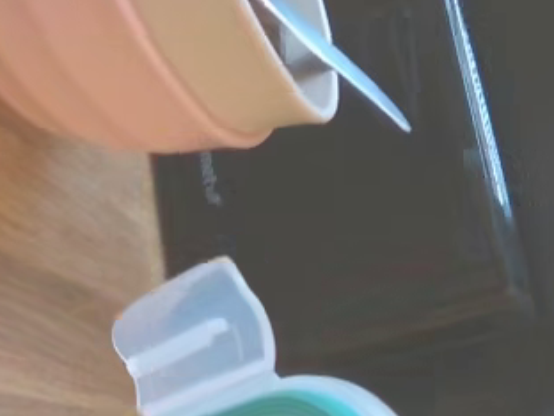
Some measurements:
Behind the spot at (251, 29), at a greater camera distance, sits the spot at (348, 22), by twenty-one centimetres.
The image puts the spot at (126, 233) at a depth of forty-nine centimetres.
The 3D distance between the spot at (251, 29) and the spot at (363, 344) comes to twenty-two centimetres.
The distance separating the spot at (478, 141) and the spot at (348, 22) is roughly nine centimetres.
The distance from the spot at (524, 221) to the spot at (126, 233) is twenty-one centimetres.
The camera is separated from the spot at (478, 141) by forty-nine centimetres.
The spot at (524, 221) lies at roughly fifty-six centimetres from the camera.
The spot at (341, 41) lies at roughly fifty-two centimetres from the camera.
